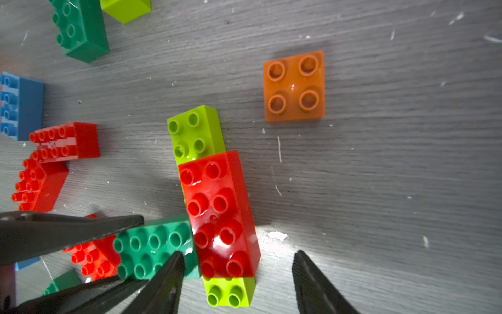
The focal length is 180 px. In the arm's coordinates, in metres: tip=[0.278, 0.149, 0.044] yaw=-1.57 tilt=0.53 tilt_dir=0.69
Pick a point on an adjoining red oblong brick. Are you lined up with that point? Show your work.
Adjoining red oblong brick: at (217, 206)
Spot straight below the gripper: (243, 257)
Error right in the image ≈ -0.015 m
Error up in the image ≈ 0.025 m
Image right, in the arm's axes = (cos(yaw), sin(yaw)) = (cos(-1.57), sin(-1.57)) = (0.001, -1.000)
Image up, in the arm's axes = (-sin(yaw), cos(yaw)) = (1.000, 0.001)
Move = error right × image right + error up × image up = -0.015 × (0.001, -1.000) + 0.025 × (1.000, 0.001) = (0.025, 0.015) m
Target = tip + move = (0.278, 0.149) + (0.025, 0.015) = (0.303, 0.164) m
Distance to move = √(0.025² + 0.015²) = 0.029 m
Lined up (within 0.02 m)? 0.029 ≥ 0.02, so no
